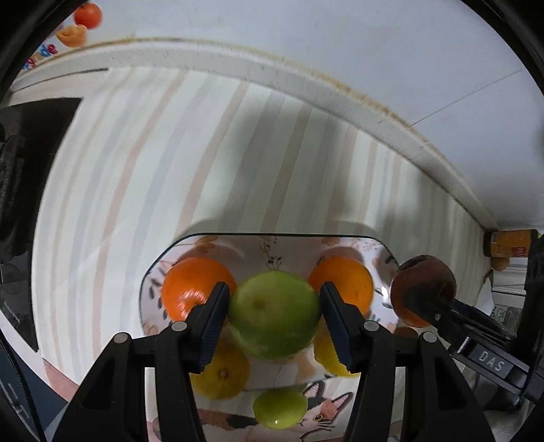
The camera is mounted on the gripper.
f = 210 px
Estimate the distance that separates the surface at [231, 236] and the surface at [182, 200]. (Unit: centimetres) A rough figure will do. 6
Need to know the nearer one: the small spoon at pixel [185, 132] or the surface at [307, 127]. No small spoon visible
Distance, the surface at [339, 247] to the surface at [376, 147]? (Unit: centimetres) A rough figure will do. 15
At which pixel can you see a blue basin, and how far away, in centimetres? Blue basin not visible
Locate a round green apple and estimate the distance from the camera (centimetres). [274, 312], 9 cm
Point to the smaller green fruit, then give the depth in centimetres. [280, 408], 15 cm
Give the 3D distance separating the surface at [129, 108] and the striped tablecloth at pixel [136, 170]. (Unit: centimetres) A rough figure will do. 9
